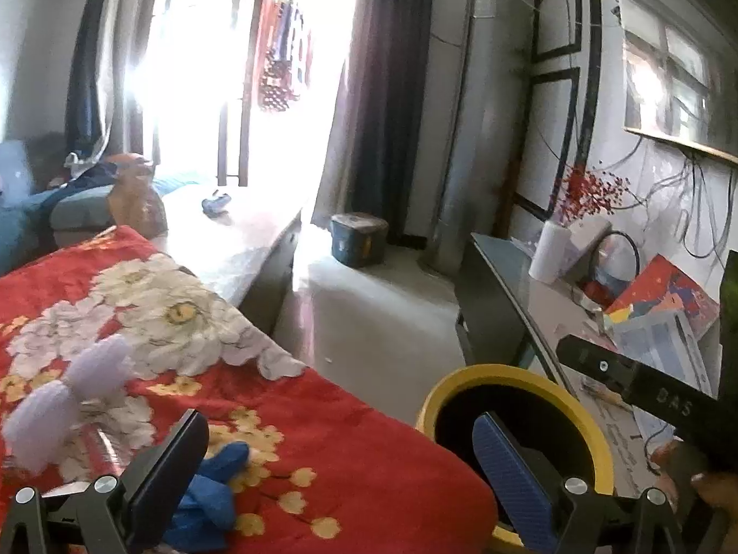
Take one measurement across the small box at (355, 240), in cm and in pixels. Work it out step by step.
Real size: about 31.7 cm
Endpoints: (331, 240), (386, 240)
Size in pixels = 386 - 331 = 55 px
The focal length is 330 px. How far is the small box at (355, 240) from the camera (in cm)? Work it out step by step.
Depth = focal length * real size / size in pixels = 330 * 31.7 / 55 = 190.2 cm
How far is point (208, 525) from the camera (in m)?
0.16
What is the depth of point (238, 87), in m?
1.87
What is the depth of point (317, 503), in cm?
19.7
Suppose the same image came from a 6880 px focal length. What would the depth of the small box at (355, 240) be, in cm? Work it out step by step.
Depth = focal length * real size / size in pixels = 6880 * 31.7 / 55 = 3965.4 cm
